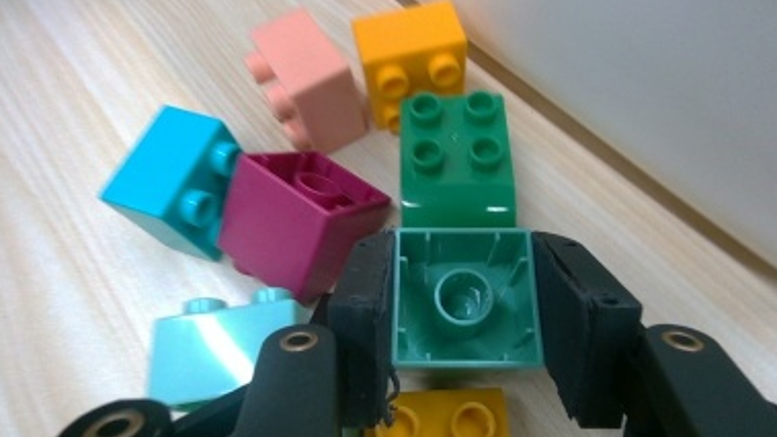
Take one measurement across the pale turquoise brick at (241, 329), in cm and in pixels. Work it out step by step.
True size ≈ 3.3 cm
Opposite edges: (148, 377), (295, 303)
Size in the image = sqrt((295 - 148)^2 + (377 - 303)^2) = 165 px
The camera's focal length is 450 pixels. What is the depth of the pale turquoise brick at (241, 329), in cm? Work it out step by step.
Distance = focal length * true size / size in the image = 450 * 3.3 / 165 = 9.0 cm
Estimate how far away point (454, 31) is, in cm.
13.0
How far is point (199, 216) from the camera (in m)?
0.12
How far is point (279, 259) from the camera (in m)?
0.12
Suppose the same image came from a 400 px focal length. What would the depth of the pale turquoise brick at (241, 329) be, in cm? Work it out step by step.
Distance = focal length * true size / size in the image = 400 * 3.3 / 165 = 8.0 cm
